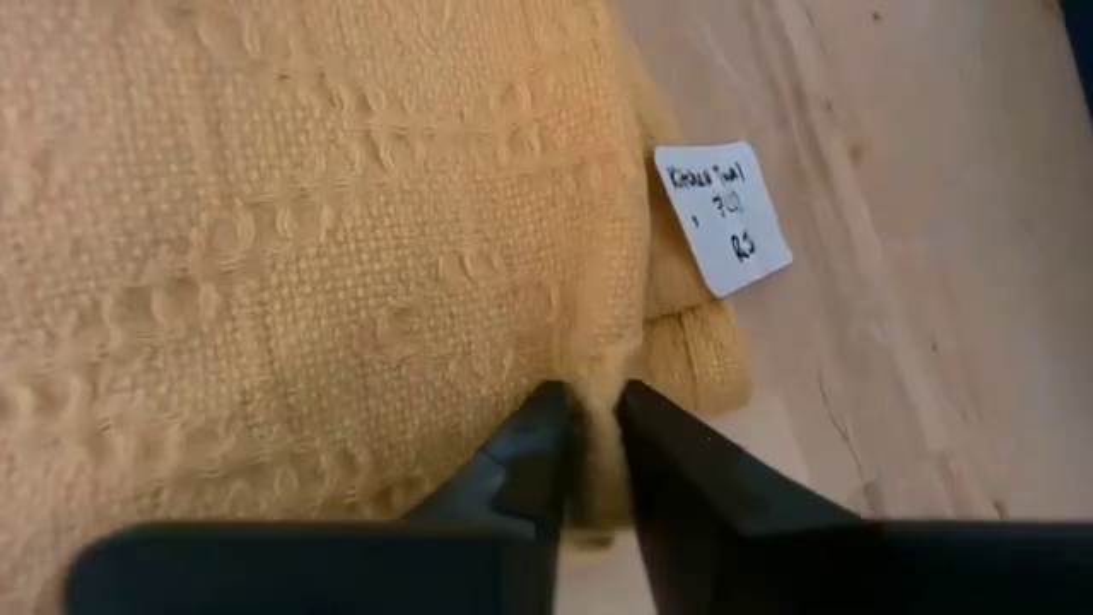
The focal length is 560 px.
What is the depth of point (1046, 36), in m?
0.16
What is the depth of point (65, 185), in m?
0.09
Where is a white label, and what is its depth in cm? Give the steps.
Position in the image: (726, 217)
Endpoints: (700, 145), (752, 282)
Apparent size = √((752 − 700)² + (282 − 145)²) = 147 px
Actual size ≈ 3.6 cm
Depth = focal length × actual size / apparent size = 560 × 3.6 / 147 = 13.7 cm
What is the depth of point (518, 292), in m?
0.11
